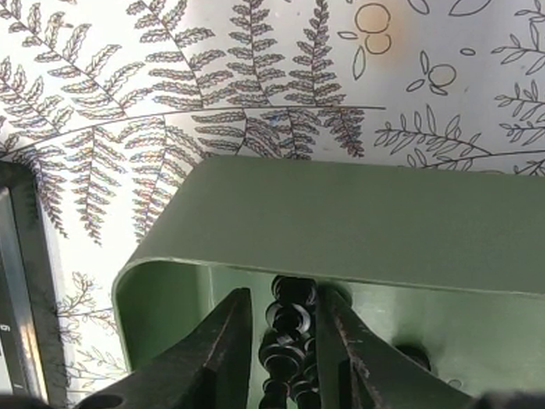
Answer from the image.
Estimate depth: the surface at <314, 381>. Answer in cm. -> 19.0 cm
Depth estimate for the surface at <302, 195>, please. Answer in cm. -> 14.3 cm
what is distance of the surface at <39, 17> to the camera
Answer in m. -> 0.158 m
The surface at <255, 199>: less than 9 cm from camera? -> No
